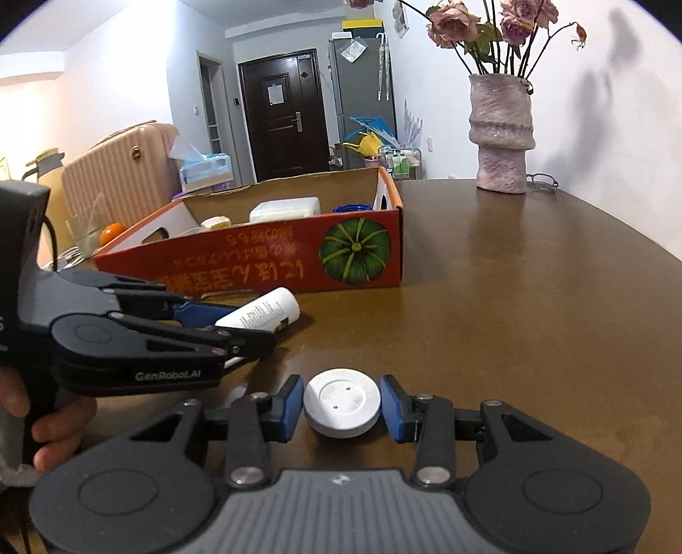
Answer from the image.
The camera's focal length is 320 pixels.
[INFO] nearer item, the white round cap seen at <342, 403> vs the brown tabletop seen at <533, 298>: white round cap
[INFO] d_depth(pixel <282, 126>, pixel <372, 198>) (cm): 368
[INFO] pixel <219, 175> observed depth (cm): 53
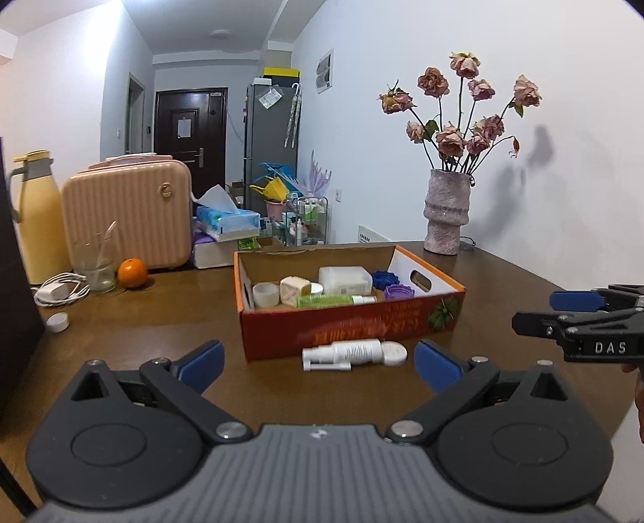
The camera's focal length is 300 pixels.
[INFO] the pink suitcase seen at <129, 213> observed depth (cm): 52
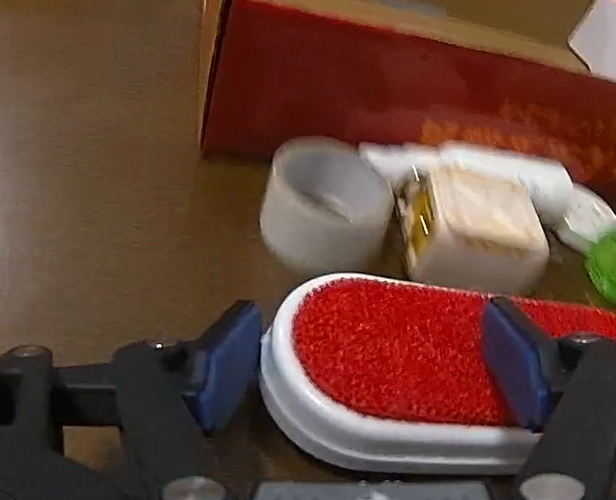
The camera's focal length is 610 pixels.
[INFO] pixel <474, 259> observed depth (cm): 20
